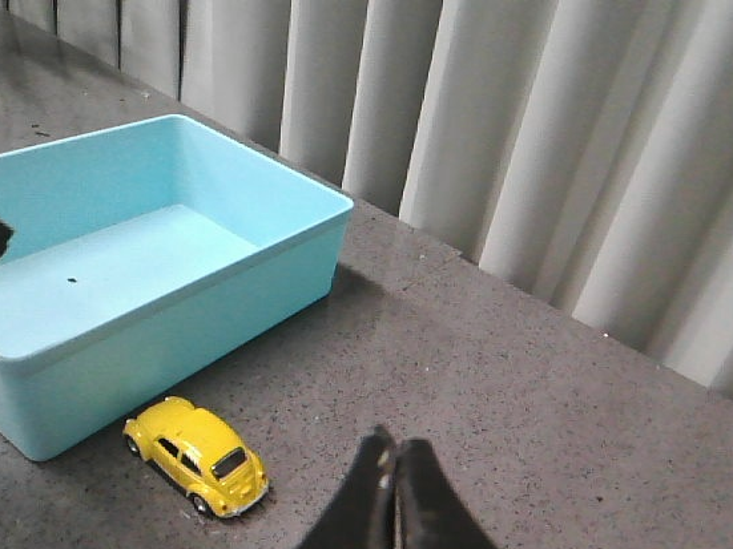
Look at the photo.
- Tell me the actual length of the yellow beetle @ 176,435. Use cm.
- 9.9 centimetres
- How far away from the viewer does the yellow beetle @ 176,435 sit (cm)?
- 42.5 centimetres
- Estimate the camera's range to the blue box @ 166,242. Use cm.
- 65.1 centimetres
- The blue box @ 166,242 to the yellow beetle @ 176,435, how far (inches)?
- 11.1 inches
